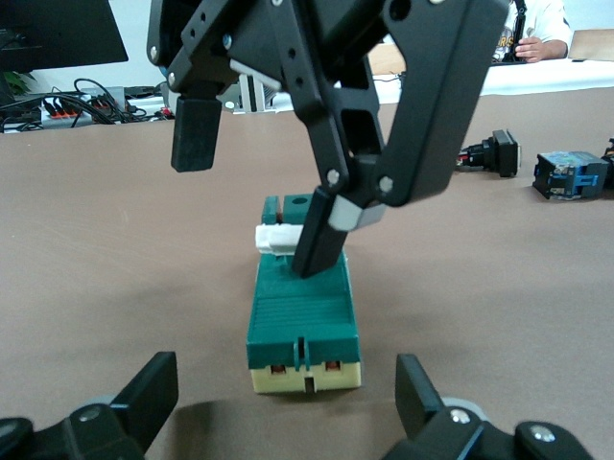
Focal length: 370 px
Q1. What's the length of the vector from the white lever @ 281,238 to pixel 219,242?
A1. Pixel 219,242 lies at a distance from the white lever @ 281,238 of about 11.6 cm.

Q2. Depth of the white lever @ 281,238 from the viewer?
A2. The white lever @ 281,238 sits 16.5 cm from the camera.

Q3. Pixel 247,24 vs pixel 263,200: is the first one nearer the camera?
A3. yep

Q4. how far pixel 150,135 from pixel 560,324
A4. Going straight from pixel 150,135 to pixel 560,324 covers 59.0 cm.

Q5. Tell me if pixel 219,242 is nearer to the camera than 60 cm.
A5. yep

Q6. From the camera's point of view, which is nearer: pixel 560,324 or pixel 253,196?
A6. Of the two, pixel 560,324 and pixel 253,196, the one nearest the camera is pixel 560,324.

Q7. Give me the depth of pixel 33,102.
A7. The distance between the lens and pixel 33,102 is 75.2 cm.

